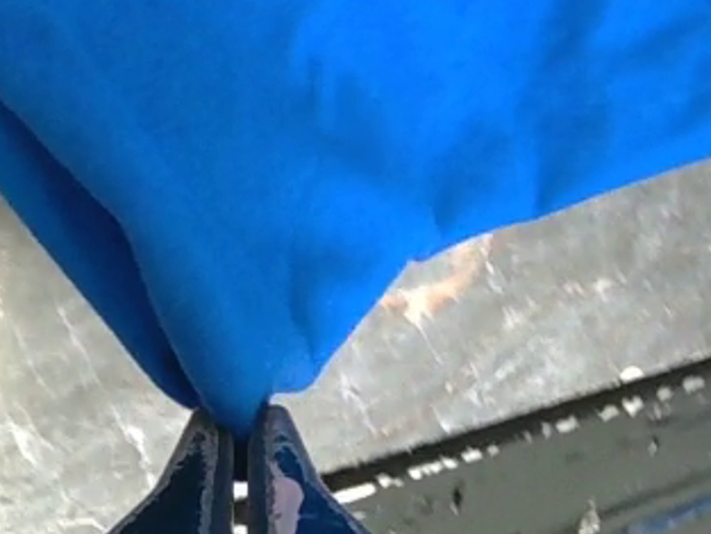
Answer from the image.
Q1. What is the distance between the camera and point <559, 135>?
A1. 24.0 centimeters

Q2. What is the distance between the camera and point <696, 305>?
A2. 33.4 centimeters

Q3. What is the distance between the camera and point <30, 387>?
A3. 18.6 centimeters

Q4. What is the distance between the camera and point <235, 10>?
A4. 17.8 centimeters

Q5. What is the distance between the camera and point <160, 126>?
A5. 17.2 centimeters

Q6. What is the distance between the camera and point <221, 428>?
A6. 12.8 centimeters

